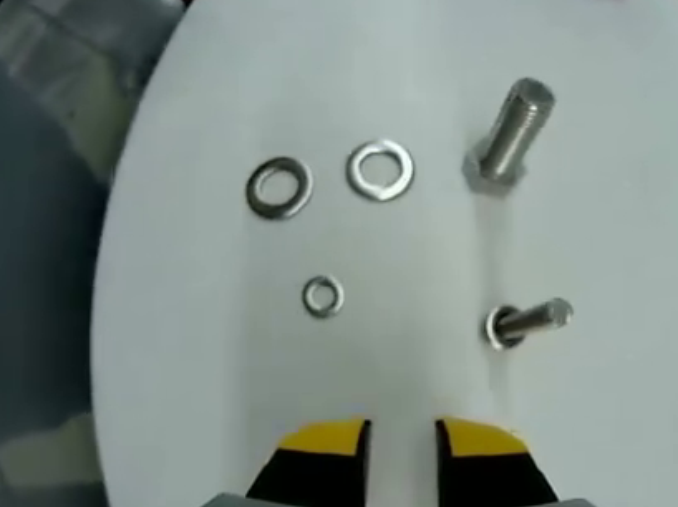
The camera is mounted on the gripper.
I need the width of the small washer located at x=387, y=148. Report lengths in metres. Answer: 0.034 m
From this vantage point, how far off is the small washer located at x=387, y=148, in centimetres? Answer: 18.1 cm
